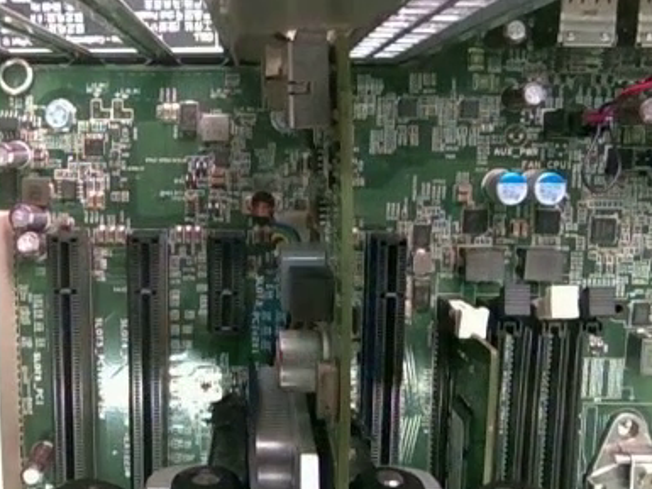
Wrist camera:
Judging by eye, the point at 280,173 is 171mm from the camera.
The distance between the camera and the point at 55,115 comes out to 161mm.
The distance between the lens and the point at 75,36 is 162mm.
